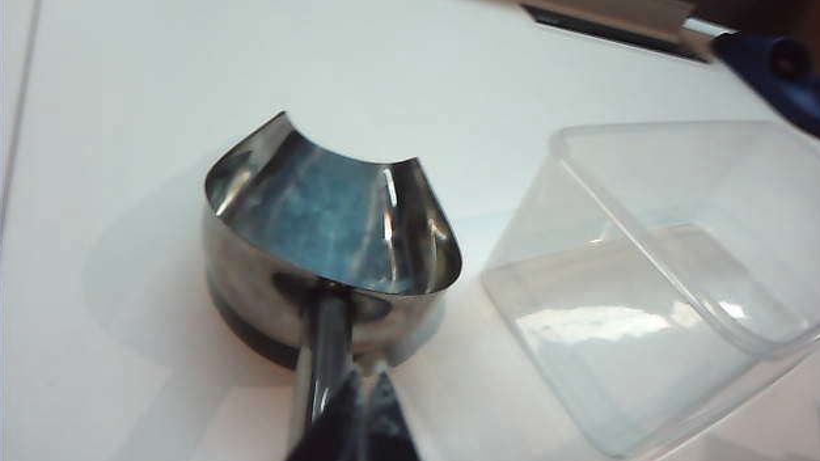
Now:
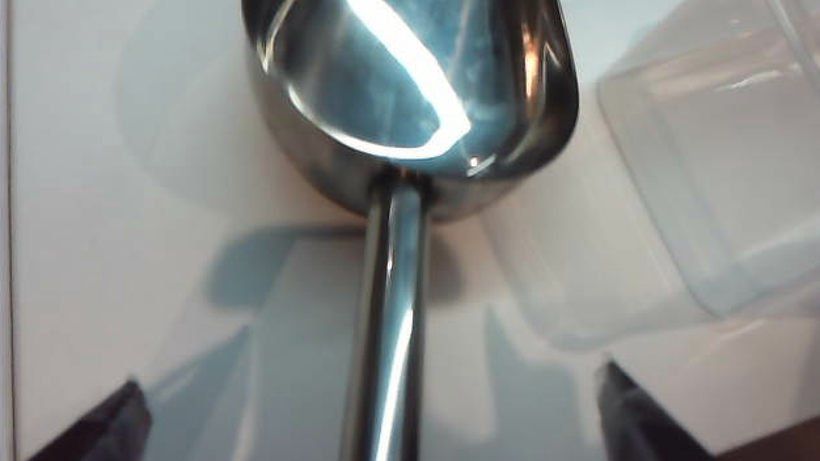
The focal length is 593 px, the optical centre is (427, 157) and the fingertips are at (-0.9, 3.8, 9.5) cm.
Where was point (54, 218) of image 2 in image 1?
[20, 363]
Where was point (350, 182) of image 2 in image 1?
[285, 310]
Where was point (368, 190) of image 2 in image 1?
[300, 310]
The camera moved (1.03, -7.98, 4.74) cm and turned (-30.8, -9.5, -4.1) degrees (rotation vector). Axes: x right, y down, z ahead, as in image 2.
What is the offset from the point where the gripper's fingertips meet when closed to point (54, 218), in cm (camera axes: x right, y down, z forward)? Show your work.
Match in image 1: (20, 363)
Lens distortion: small
Corrected for the turn = (20, 363) rotated by (30.8, 9.5, 4.1) degrees = (158, 8)
Disparity in y = 8 − 218 = -210 px
Pixels from centre = 8 − 157 = -149 px
Depth = (focal length × move down − pixels from centre × move ahead) ÷ disparity = (593 × (-7.98) − (-149) × 4.74) ÷ (-210) = (-4732.14 − (-706.26)) ÷ (-210) = -4025.88 ÷ (-210) = 19.2 cm
Right of the camera = (x − centre x) × depth ÷ focal length = (54 − 427) × 19.2 ÷ 593 = -12.1 cm
Down from the camera = (y − centre y) × depth ÷ focal length = (218 − 157) × 19.2 ÷ 593 = 2.0 cm
Offset = (right, down, depth) − fingertips = (-12.1, 2.0, 19.2) − (-0.9, 3.8, 9.5) = (-11.2, -1.8, 9.7) cm
Would the fingertips close on that exact spot? no
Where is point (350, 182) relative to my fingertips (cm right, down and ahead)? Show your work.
Match in image 1: (285, 310)
Lens distortion: small
Corrected for the turn = (285, 310) rotated by (30.8, 9.5, 4.1) degrees = (388, -24)
Disparity in y = -24 − 182 = -206 px
Pixels from centre = -24 − 157 = -181 px
Depth = (focal length × move down − pixels from centre × move ahead) ÷ disparity = (593 × (-7.98) − (-181) × 4.74) ÷ (-206) = (-4732.14 − (-857.94)) ÷ (-206) = -3874.2 ÷ (-206) = 18.8 cm
Right of the camera = (x − centre x) × depth ÷ focal length = (350 − 427) × 18.8 ÷ 593 = -2.4 cm
Down from the camera = (y − centre y) × depth ÷ focal length = (182 − 157) × 18.8 ÷ 593 = 0.8 cm
Offset = (right, down, depth) − fingertips = (-2.4, 0.8, 18.8) − (-0.9, 3.8, 9.5) = (-1.5, -3.0, 9.3) cm
Would the fingertips close on that exact spot? no
